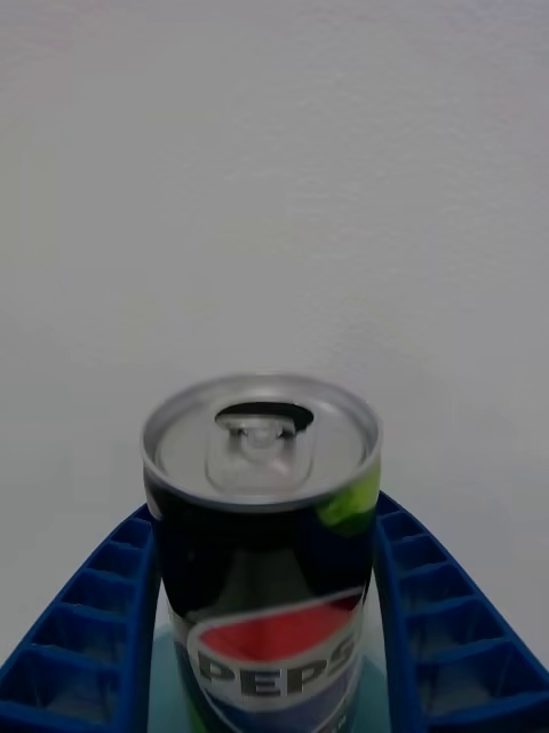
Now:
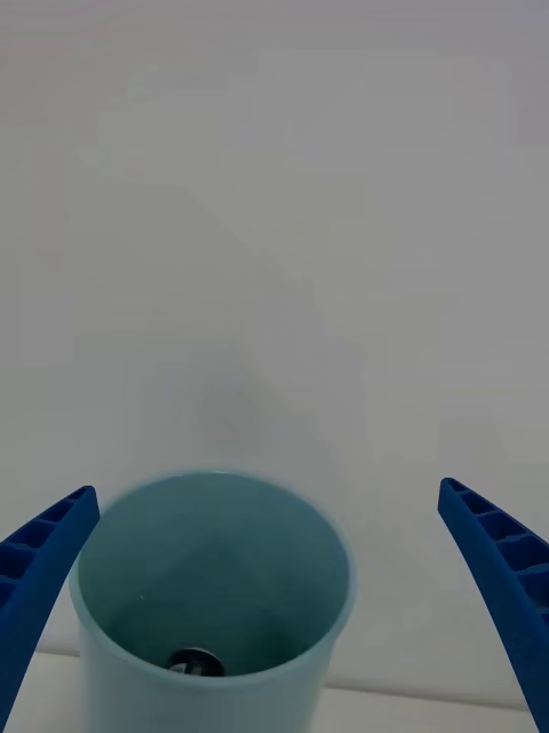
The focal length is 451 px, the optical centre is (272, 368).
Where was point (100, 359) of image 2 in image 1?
[111, 467]
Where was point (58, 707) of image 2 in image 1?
out of view
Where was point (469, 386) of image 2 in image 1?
out of view
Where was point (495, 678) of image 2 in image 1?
out of view
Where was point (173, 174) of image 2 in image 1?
[159, 220]
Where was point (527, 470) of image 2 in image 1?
out of view
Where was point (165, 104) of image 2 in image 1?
[135, 124]
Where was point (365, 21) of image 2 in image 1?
out of view
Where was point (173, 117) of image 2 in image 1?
[147, 140]
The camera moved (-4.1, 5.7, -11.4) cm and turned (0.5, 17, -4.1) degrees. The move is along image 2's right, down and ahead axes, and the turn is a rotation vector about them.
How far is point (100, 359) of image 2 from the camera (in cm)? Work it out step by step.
In image 1: (111, 467)
Lens distortion: small
Corrected for the turn = (111, 467) rotated by (-0.5, -17, 4.1) degrees = (-73, 470)
Parallax in x = -73 - 100 = -173 px
Pixels from centre = -73 - 272 = -345 px
Depth = (focal length × move right - pixels from centre × move ahead) / parallax = (451 × (-4.1) - (-345) × (-11.4)) / (-173) = (-1849.1 - 3933) / (-173) = -5782.1 / (-173) = 33.4 cm
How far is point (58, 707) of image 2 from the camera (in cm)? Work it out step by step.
In image 1: out of view, so can't triangulate
Depth by eye ≈ 36.6 cm
